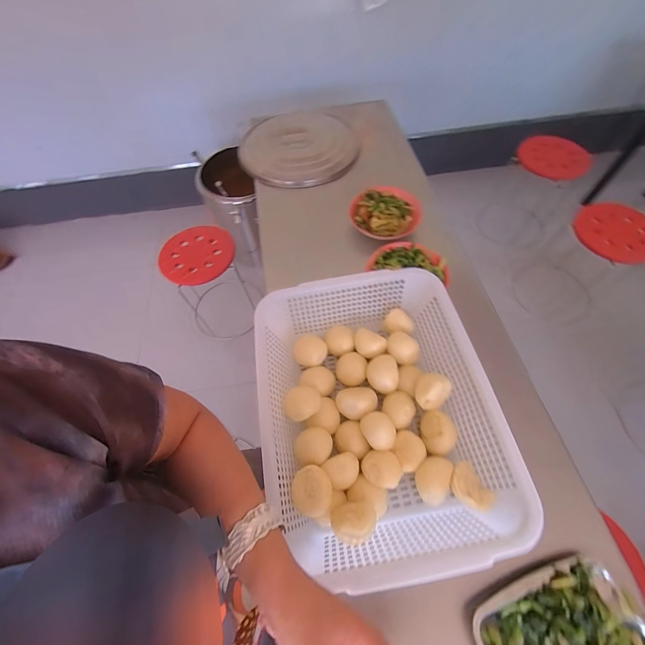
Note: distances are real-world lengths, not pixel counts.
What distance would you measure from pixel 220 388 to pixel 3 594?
1.31 m

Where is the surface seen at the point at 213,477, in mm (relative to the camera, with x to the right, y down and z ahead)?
(-109, 156, 302)

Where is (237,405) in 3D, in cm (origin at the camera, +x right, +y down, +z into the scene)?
(-38.8, 37.7, 137.1)

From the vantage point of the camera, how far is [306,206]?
1.03 m

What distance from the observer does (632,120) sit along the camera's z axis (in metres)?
1.65

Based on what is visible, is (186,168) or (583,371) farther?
(186,168)

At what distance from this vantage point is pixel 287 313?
24.90 inches

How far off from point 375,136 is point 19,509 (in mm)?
1631

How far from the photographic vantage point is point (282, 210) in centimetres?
106.5

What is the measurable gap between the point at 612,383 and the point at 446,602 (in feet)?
4.43

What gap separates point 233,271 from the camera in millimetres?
1637

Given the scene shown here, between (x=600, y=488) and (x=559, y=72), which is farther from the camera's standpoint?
(x=559, y=72)

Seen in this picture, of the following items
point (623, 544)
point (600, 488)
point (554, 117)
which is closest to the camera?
point (623, 544)

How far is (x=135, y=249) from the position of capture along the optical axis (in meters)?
1.95

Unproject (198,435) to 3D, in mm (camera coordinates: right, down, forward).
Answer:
(-131, 118, 316)

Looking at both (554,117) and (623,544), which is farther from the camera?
(554,117)

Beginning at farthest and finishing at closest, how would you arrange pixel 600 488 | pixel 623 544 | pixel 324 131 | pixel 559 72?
pixel 559 72 → pixel 600 488 → pixel 324 131 → pixel 623 544

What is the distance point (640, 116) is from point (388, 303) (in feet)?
6.96

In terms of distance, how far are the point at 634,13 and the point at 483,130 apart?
689 mm

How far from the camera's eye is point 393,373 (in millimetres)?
592

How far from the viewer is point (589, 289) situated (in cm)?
138.4

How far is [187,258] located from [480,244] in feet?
5.58

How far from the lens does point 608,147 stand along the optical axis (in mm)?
1775
